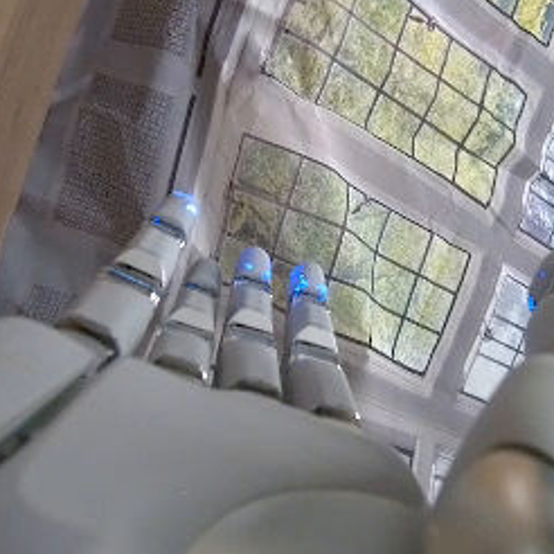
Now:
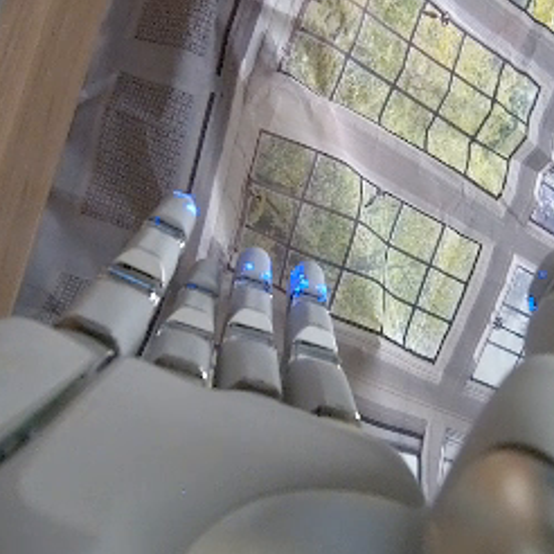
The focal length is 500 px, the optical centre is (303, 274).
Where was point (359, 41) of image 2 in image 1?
[344, 44]
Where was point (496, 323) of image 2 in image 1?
[486, 334]
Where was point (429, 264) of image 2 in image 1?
[417, 274]
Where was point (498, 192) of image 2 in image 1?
[487, 200]
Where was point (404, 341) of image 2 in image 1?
[392, 353]
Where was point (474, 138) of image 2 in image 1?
[461, 145]
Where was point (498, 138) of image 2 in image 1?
[486, 145]
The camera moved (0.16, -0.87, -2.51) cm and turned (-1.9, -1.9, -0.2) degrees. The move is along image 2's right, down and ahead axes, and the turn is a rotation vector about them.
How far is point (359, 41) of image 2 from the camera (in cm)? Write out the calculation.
Same point in image 1: (344, 44)
Lens distortion: small, but non-square pixels can throw off triangulation
Depth by eye: about 58.8 cm
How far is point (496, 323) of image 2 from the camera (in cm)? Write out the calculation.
Same point in image 1: (486, 334)
Lens distortion: small
With the camera's turn undone = (486, 334) rotated by (1.9, 1.9, 0.2) degrees = (504, 319)
Shift in x = 504 - 496 = 8 px, too small to triangulate
Depth by eye: about 71.3 cm
